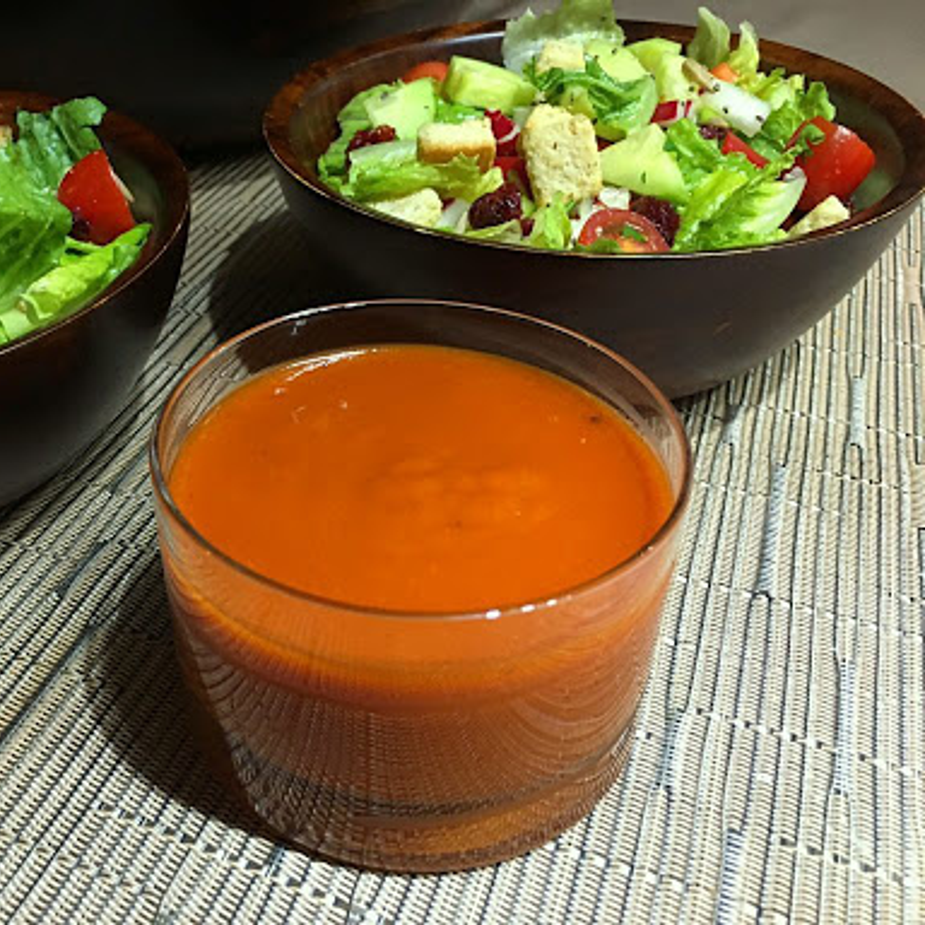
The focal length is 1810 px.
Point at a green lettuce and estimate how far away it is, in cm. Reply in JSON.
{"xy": [13, 213], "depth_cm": 37.9}
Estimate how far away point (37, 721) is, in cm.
33.3
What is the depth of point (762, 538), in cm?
36.9
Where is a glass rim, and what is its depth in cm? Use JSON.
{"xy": [432, 613], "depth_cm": 26.9}
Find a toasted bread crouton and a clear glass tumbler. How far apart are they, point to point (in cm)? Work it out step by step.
Toasted bread crouton: pixel (560, 155), depth ≈ 40.4 cm
Clear glass tumbler: pixel (413, 678), depth ≈ 27.7 cm
Offset across the image ≈ 10.9 cm
Depth offset = 40.4 - 27.7 = 12.7 cm
Total distance = √(offset across the image² + depth offset²) = √(10.9² + 12.7²) = 16.7 cm
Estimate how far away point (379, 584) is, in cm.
28.9
